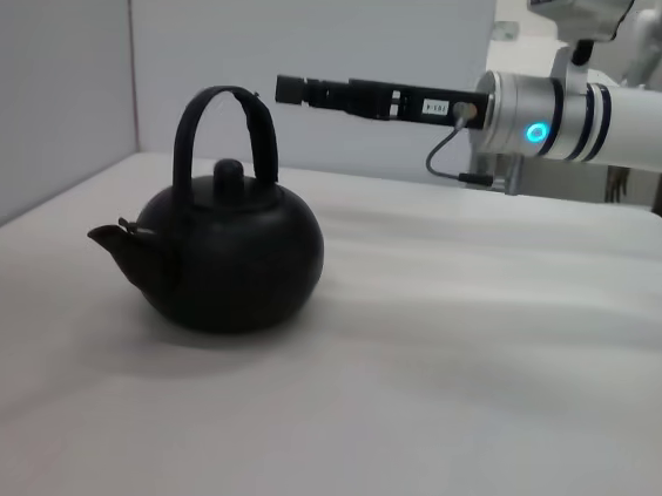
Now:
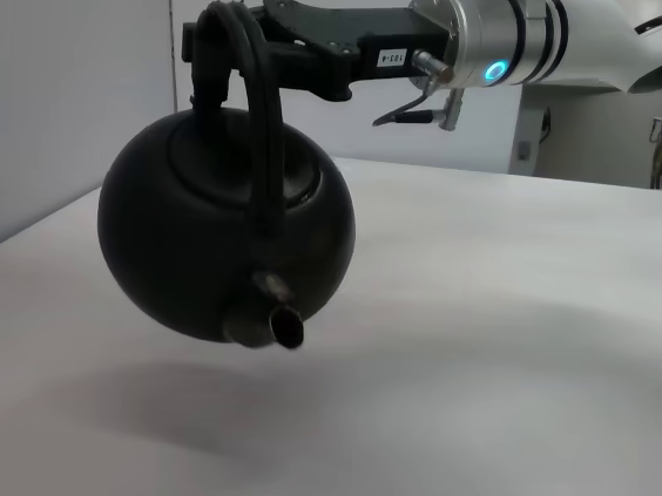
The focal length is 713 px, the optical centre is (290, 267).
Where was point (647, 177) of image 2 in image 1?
[602, 191]
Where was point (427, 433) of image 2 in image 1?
[385, 449]
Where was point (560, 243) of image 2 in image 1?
[516, 257]
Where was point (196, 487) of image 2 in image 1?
out of view
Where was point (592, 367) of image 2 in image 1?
[547, 381]
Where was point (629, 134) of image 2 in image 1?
hidden
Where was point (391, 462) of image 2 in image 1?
[349, 479]
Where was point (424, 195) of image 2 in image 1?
[384, 208]
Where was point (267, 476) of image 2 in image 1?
out of view
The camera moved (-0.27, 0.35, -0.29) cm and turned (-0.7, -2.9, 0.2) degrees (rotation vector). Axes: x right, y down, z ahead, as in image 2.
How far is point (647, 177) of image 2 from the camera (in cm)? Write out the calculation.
In image 1: (602, 191)
Lens distortion: small
With the camera's turn undone = (602, 191) rotated by (0.7, 2.9, -0.2) degrees = (646, 179)
Shift in y = 179 - 177 = 2 px, too small to triangulate
Depth by eye: about 212.9 cm
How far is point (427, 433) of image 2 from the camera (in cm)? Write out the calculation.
In image 1: (385, 449)
Lens distortion: small
With the camera's turn undone = (385, 449) rotated by (0.7, 2.9, -0.2) degrees = (422, 441)
Shift in y = 441 - 433 = 8 px, too small to triangulate
Depth by eye: about 38.4 cm
